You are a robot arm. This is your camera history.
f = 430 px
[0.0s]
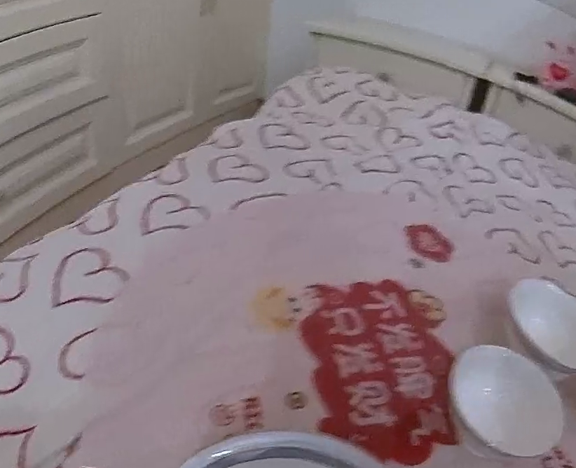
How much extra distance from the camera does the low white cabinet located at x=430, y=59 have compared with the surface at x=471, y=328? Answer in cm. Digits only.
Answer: 66.7
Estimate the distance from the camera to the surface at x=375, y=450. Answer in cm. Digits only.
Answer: 34.0
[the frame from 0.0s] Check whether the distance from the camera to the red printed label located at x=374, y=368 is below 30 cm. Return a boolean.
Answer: false
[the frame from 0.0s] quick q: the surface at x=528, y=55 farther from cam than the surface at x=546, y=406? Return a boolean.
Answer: true
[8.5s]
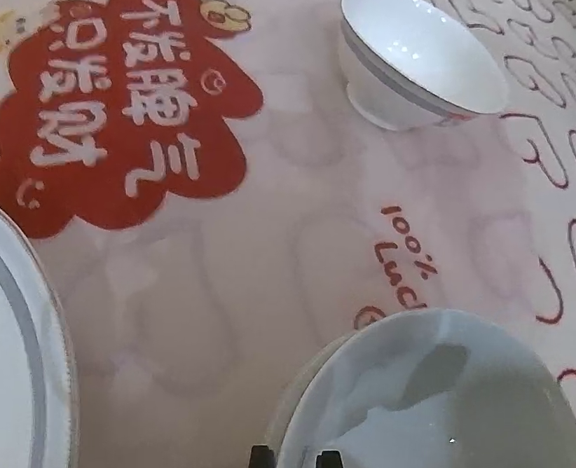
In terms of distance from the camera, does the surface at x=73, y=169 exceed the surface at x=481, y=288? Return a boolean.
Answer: false
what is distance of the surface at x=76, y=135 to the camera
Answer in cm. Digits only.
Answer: 22.1
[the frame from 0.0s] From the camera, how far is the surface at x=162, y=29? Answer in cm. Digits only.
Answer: 102.9
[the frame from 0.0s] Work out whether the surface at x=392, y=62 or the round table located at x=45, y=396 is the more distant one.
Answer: surface at x=392, y=62
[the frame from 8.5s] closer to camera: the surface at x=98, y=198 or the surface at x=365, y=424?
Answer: surface at x=365, y=424
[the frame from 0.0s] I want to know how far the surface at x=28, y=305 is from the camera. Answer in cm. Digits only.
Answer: 43.6
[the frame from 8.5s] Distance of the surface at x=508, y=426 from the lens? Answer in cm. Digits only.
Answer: 14.3
